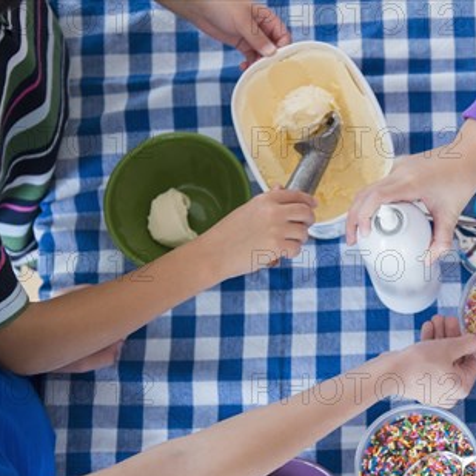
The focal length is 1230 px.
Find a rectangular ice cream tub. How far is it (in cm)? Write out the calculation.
Location: (278, 145)
Endpoints: (268, 57), (355, 194)
Apparent size = √((355 - 268)² + (194 - 57)²) = 162 px
True size ≈ 15.6 cm
Depth = focal length × true size / apparent size = 1230 × 15.6 / 162 = 118.4 cm
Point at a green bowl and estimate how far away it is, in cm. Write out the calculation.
Location: (164, 174)
Endpoints: (107, 221), (236, 157)
Apparent size = √((236 - 107)² + (221 - 157)²) = 144 px
True size ≈ 13.9 cm
Depth = focal length × true size / apparent size = 1230 × 13.9 / 144 = 118.7 cm
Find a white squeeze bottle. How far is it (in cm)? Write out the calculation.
Location: (401, 258)
Endpoints: (390, 204), (412, 313)
Apparent size = √((412 - 390)² + (313 - 204)²) = 111 px
True size ≈ 10.0 cm
Depth = focal length × true size / apparent size = 1230 × 10.0 / 111 = 110.8 cm
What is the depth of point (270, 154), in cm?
118.0
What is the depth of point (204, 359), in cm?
120.1
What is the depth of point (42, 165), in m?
1.181
